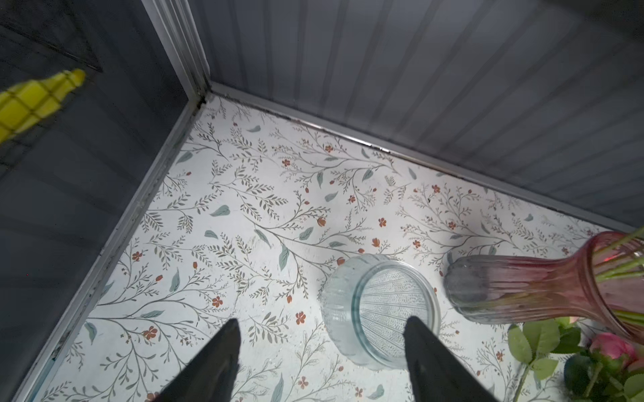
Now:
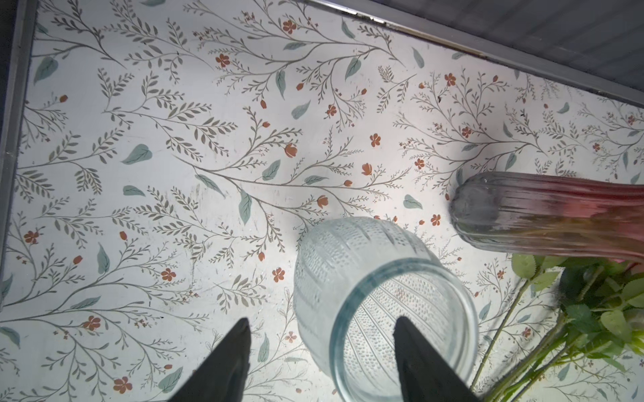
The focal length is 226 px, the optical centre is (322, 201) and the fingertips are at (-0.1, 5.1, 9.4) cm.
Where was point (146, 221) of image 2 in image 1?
[213, 257]
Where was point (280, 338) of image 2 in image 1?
[294, 381]
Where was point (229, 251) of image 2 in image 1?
[266, 290]
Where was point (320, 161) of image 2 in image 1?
[341, 232]
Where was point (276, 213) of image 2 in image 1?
[305, 265]
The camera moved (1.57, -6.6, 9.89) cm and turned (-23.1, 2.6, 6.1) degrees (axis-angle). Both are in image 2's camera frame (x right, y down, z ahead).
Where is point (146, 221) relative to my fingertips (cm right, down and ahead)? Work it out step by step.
Match in image 1: (213, 257)
Lens distortion: small
With the camera's turn undone = (213, 257) rotated by (23.1, -2.6, -6.1) degrees = (205, 177)
Parallax in x = 205 - 146 = 59 px
Pixels from centre = 205 - 322 = -117 px
Depth = (focal length · move right - pixels from centre · move ahead) / parallax = (226 · 1.57 - (-117) · 9.89) / 59 = (354.82 - (-1157.13)) / 59 = 1511.95 / 59 = 25.6 cm
Right of the camera ≈ -19.9 cm
Down from the camera ≈ 2.1 cm
Offset = (right, down, depth) - fingertips = (-19.9, 2.1, 25.6) - (-0.1, 5.1, 9.4) = (-19.8, -3.0, 16.2) cm
If I closed now, would that point be between the fingertips? no
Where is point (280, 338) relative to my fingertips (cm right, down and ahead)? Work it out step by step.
Match in image 1: (294, 381)
Lens distortion: small
With the camera's turn undone = (294, 381) rotated by (23.1, -2.6, -6.1) degrees = (301, 266)
Parallax in y = 266 - 338 = -72 px
Pixels from centre = 266 - 201 = 65 px
Depth = (focal length · move down - pixels from centre · move ahead) / parallax = (226 · (-6.6) - 65 · 9.89) / (-72) = (-1491.6 - 642.85) / (-72) = -2134.45 / (-72) = 29.6 cm
Right of the camera ≈ -5.4 cm
Down from the camera ≈ 16.8 cm
Offset = (right, down, depth) - fingertips = (-5.4, 16.8, 29.6) - (-0.1, 5.1, 9.4) = (-5.3, 11.7, 20.2) cm
If I closed now, would that point be between the fingertips? no
